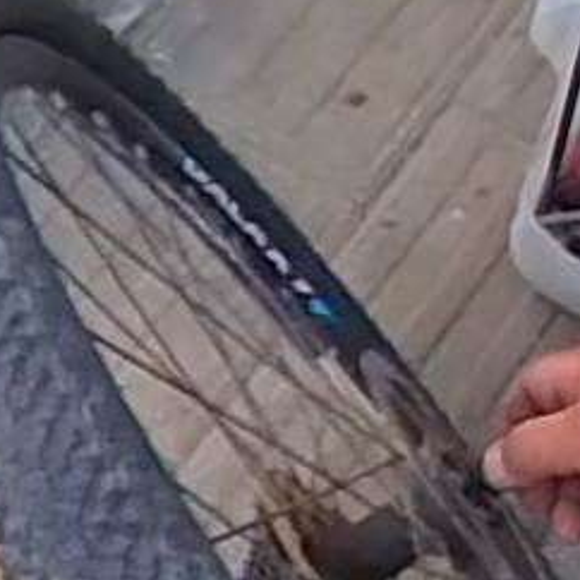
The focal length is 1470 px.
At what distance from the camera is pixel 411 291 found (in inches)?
43.66

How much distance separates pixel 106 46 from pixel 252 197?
159 millimetres

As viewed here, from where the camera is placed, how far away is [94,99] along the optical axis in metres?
0.769

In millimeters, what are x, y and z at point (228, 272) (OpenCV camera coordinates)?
(-35, -10, 854)

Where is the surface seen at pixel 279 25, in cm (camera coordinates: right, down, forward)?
(-0.8, -21.4, 123.6)

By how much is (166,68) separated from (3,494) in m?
0.847

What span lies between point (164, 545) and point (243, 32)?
34.77 inches

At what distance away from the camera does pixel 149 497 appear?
395 millimetres

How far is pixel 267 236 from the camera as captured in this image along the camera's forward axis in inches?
36.38

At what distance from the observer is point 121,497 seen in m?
0.392

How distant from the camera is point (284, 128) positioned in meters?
1.186

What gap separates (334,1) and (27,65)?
59.0 centimetres

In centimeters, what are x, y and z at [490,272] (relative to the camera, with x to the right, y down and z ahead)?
(15.1, -1.4, 111.4)

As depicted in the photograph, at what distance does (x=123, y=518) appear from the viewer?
390mm

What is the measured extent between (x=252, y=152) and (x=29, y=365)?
773 millimetres

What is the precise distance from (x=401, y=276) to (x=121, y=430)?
723 millimetres

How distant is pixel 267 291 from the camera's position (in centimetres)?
90.0

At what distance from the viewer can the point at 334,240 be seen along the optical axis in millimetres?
1129
